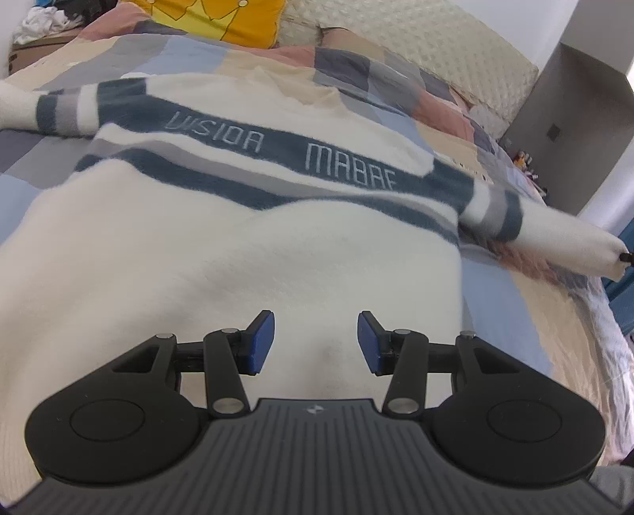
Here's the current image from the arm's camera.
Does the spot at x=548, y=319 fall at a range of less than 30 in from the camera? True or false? True.
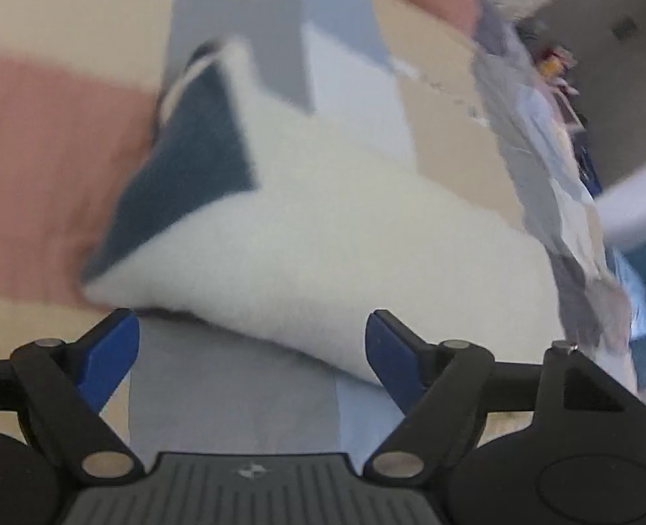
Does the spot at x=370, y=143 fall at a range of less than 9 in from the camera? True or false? False.
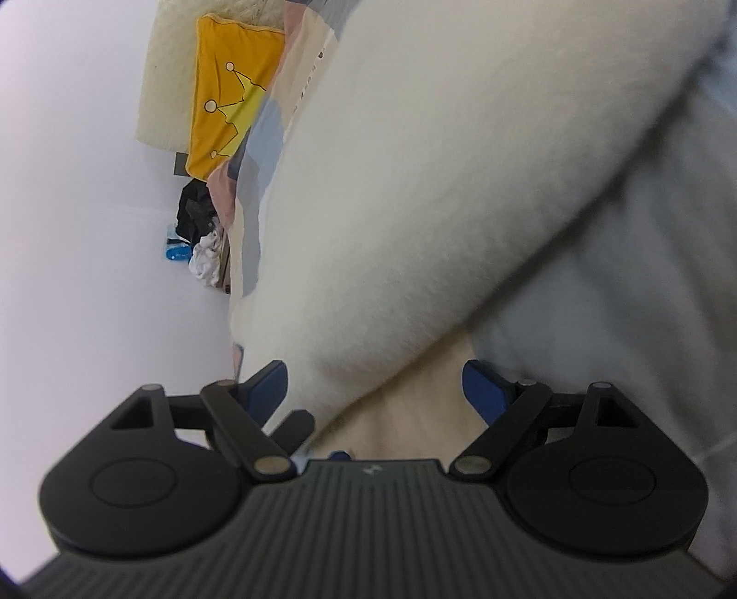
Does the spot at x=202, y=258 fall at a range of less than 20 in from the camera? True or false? False.
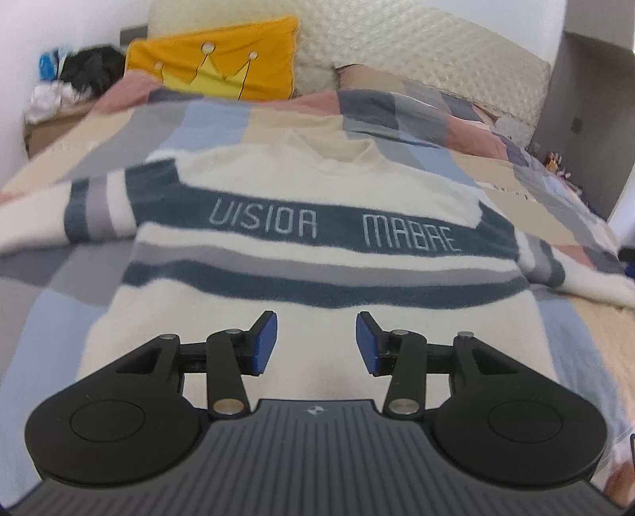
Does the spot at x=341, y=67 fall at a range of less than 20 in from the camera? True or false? False.
